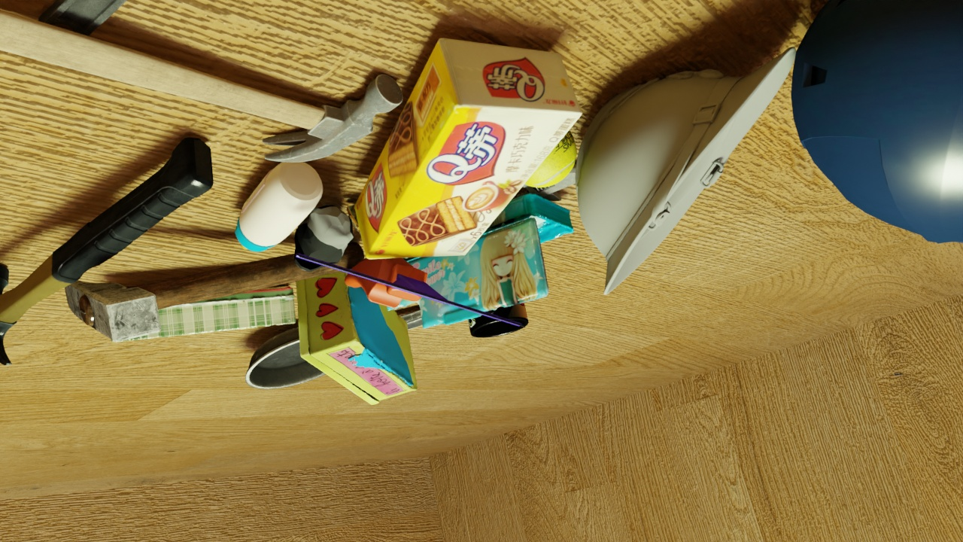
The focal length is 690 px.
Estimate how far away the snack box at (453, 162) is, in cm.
59.4
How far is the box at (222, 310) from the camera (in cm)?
83.9
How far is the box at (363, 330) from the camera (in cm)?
94.0
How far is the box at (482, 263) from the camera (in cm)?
81.3
